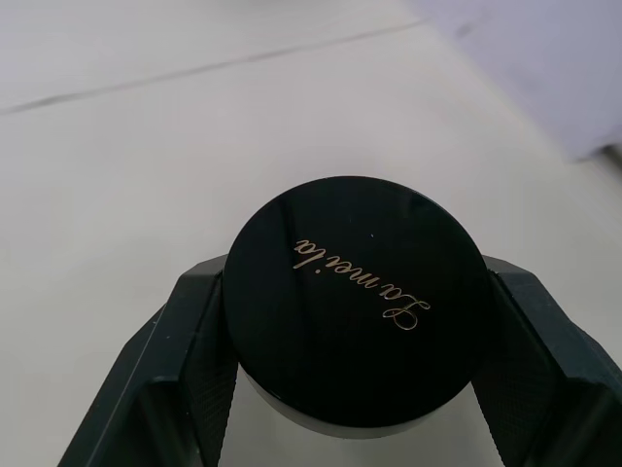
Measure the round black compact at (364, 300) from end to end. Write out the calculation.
Real size: about 4.9 cm
Opposite edges: (236, 348), (481, 257)
Size in the image = sqrt((481 - 236)^2 + (348 - 257)^2) = 261 px
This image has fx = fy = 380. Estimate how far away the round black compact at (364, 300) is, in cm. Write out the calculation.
Depth = focal length * real size / size in the image = 380 * 4.9 / 261 = 7.1 cm
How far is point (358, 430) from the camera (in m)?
0.061
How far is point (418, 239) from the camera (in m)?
0.075
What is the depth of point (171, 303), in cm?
6.8
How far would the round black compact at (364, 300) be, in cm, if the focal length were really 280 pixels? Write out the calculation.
Depth = focal length * real size / size in the image = 280 * 4.9 / 261 = 5.3 cm
